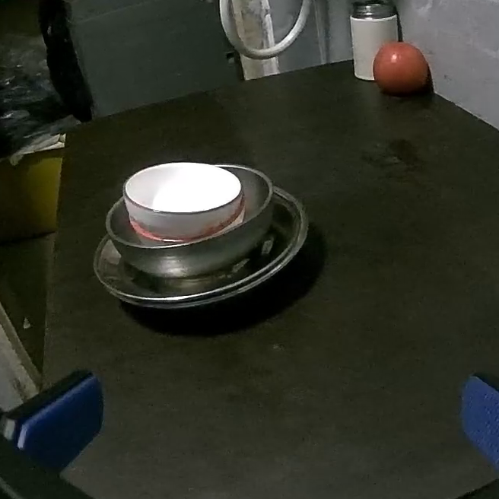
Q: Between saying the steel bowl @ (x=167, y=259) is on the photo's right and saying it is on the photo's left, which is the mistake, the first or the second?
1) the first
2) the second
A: 1
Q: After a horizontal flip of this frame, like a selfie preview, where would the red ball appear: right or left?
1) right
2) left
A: 2
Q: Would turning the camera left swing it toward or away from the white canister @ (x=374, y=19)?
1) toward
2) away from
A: 2
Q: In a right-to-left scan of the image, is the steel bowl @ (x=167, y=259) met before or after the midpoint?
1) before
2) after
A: 2
